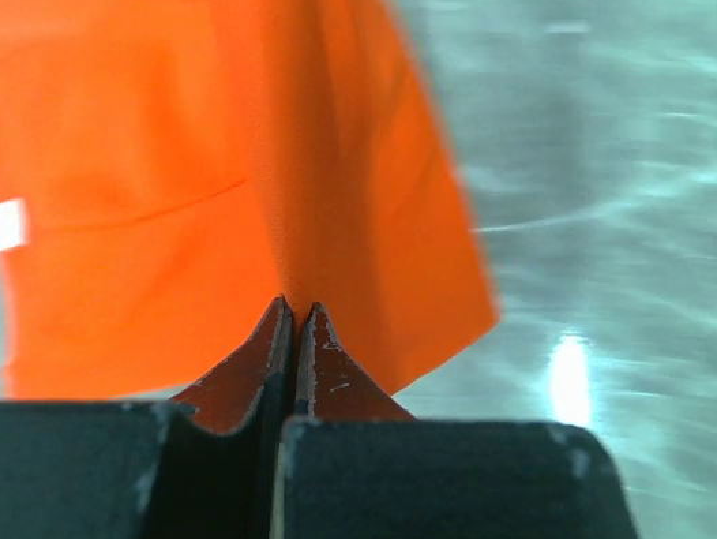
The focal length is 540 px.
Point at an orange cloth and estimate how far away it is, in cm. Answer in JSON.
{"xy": [194, 93], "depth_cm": 27.1}
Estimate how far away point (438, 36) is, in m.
0.262
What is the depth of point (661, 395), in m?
0.235
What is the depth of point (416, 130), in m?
0.255
